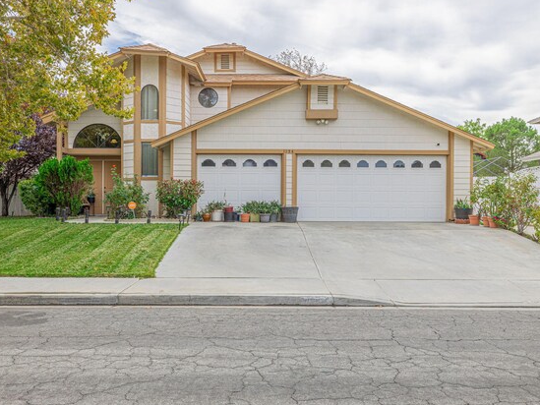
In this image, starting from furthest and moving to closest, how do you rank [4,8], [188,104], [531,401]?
[188,104], [4,8], [531,401]

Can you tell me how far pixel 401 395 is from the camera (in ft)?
13.5

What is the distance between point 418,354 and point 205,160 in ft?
42.5

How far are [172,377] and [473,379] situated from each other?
282 cm

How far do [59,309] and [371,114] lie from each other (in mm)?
12860

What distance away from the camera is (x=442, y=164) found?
1716 centimetres

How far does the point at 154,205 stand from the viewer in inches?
708

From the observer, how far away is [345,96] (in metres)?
17.2

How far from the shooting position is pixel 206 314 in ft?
23.2

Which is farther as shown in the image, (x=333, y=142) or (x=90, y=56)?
(x=333, y=142)

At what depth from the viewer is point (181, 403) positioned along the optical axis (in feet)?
12.9

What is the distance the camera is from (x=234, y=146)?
17.1 meters

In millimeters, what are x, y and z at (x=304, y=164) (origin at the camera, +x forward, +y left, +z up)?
(17264, -1240, 1367)

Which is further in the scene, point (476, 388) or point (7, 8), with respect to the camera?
point (7, 8)

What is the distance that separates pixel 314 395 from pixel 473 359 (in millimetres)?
2026

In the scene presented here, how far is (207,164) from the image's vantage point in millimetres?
17171

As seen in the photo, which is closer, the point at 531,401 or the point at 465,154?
the point at 531,401

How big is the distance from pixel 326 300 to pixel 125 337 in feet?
10.8

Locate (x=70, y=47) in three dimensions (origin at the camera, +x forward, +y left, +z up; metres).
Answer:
(10.85, 4.51, 3.50)

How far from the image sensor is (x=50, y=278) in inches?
355

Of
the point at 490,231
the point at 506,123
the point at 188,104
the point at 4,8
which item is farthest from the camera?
the point at 506,123

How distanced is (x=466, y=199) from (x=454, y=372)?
13383 millimetres

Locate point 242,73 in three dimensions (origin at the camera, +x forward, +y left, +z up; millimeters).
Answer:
(22856, 1315, 6174)
